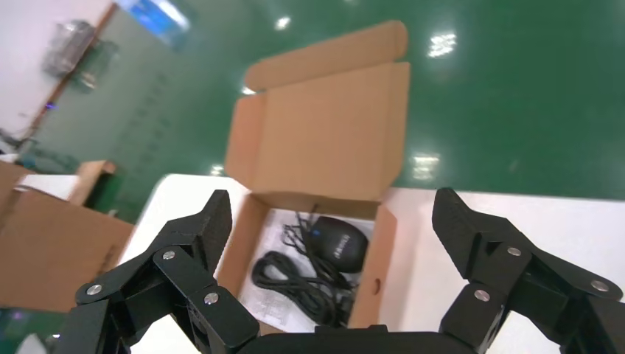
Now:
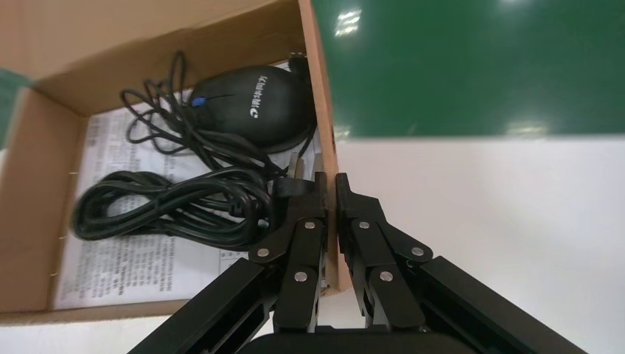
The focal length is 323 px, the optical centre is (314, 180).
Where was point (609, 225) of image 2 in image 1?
out of view
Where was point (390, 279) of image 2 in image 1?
on the gripper
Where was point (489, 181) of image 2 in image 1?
[589, 229]
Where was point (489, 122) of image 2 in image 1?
[590, 173]
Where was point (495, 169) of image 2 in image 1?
[596, 218]
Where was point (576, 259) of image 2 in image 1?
out of view
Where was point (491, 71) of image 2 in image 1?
[592, 124]
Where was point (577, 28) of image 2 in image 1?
out of view
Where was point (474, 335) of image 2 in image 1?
on the gripper
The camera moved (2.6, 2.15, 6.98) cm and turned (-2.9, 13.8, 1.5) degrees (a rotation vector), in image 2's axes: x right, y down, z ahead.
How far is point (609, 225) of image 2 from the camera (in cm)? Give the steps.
Same point in image 1: out of view, so can't triangulate
Depth by eye ≈ 22.1 cm
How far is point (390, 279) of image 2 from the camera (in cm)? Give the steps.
Same point in image 1: it moves with the camera, so can't triangulate
Depth by eye ≈ 8.6 cm
